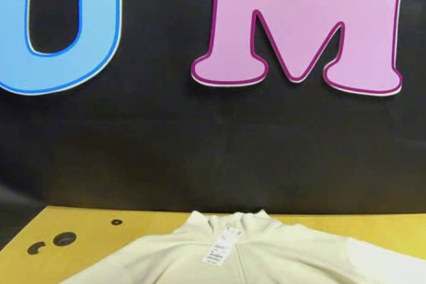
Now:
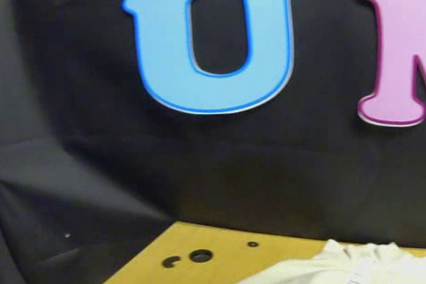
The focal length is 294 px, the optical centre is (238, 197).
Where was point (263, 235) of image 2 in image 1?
[128, 212]
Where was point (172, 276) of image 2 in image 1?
[35, 262]
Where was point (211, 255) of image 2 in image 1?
[74, 237]
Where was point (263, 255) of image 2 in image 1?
[124, 233]
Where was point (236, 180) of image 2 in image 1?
[85, 159]
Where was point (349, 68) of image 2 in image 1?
[180, 30]
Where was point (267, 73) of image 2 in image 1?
[96, 47]
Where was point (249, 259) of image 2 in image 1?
[110, 238]
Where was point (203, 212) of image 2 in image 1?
[68, 194]
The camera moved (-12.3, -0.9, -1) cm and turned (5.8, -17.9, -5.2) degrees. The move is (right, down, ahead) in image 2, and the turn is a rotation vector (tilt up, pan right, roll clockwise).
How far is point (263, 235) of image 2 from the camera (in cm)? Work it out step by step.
In image 1: (128, 212)
Lens distortion: too large to triangulate
Depth by eye ≈ 73.6 cm
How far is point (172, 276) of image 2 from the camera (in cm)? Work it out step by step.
In image 1: (35, 262)
Lens distortion: too large to triangulate
Depth by eye ≈ 57.7 cm
